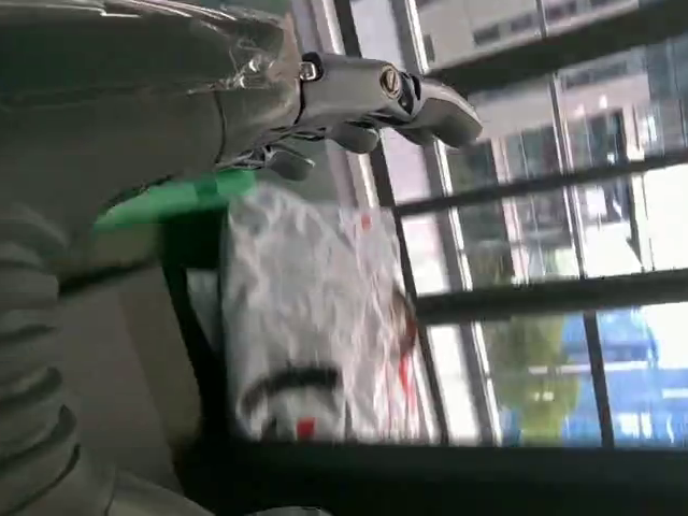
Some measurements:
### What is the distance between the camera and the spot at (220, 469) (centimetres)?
Around 33.6 centimetres.

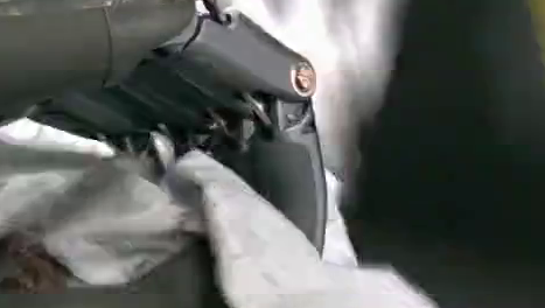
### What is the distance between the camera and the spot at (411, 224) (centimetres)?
Around 23.8 centimetres.

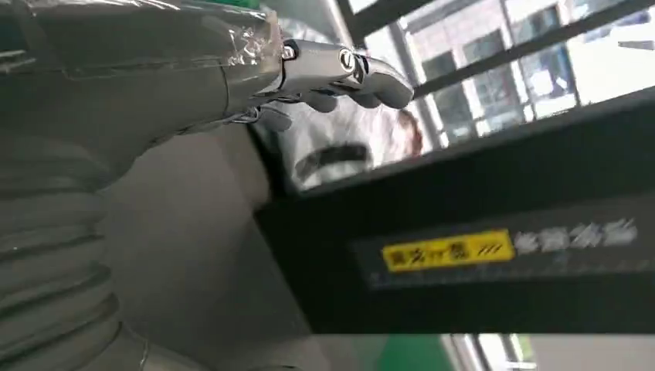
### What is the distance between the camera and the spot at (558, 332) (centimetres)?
Around 24.1 centimetres.

